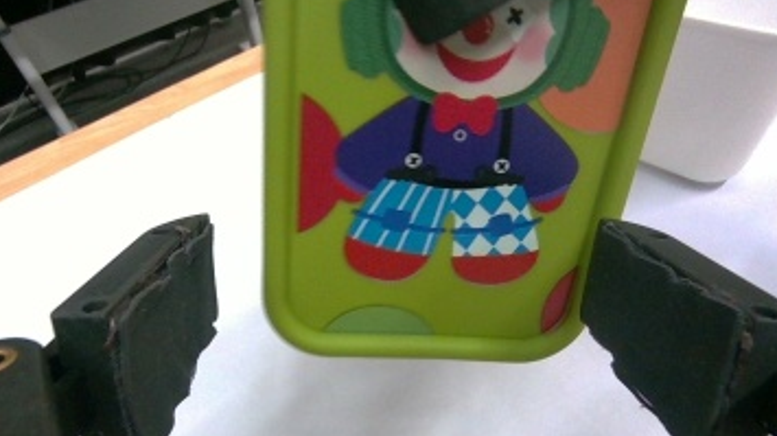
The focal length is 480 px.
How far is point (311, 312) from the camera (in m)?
0.11
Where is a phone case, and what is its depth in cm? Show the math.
Position in the image: (454, 143)
Edges: (265, 163), (635, 163)
Span in the image = 635 - 265 = 370 px
Real span ≈ 7.6 cm
Depth = focal length × real span / span in the image = 480 × 7.6 / 370 = 9.9 cm
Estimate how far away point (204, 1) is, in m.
1.68
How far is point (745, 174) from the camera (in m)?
0.28
